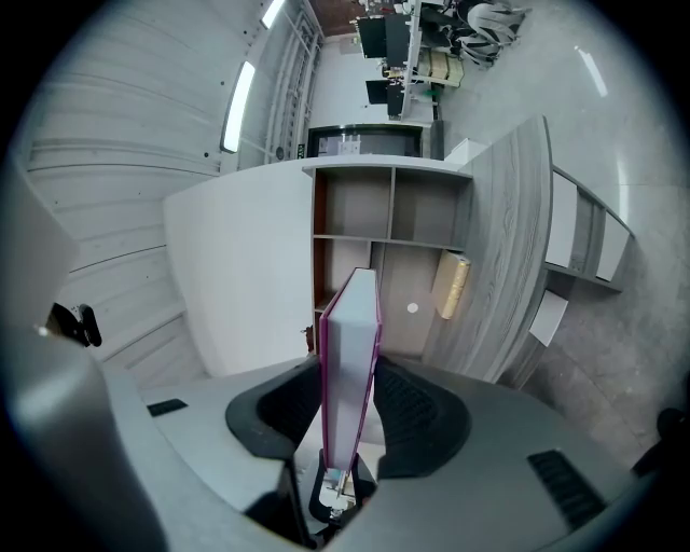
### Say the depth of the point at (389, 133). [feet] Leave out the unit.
8.2

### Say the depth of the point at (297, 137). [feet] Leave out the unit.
8.0

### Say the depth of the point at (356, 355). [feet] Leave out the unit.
0.3

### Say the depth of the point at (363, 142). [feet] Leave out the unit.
8.8

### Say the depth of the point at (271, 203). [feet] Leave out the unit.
2.4

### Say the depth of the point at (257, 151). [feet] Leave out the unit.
5.7

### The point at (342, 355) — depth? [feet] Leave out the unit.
0.3

